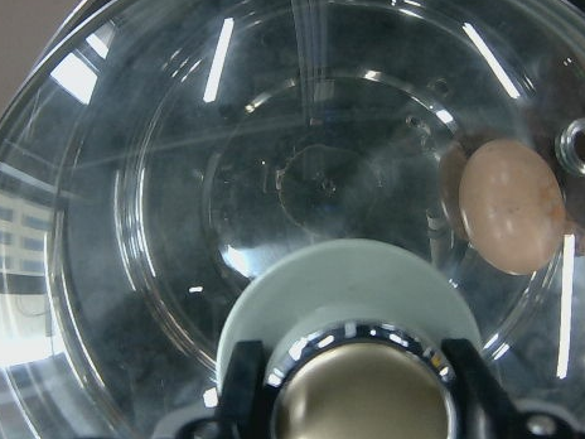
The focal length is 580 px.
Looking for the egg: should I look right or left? right
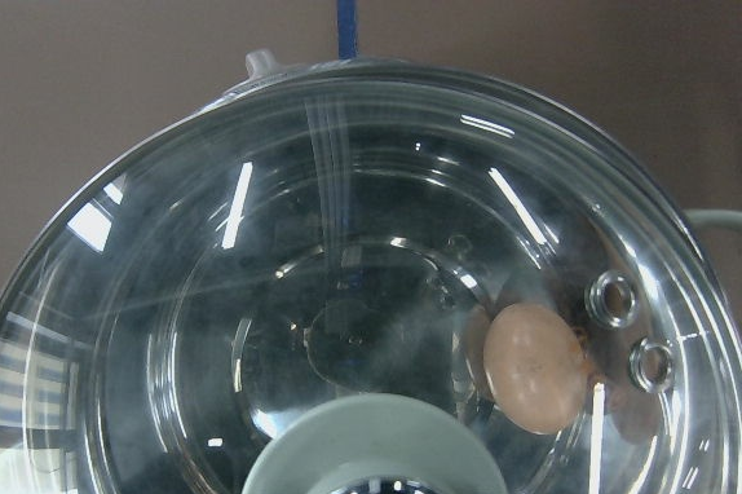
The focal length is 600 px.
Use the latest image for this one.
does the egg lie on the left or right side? right
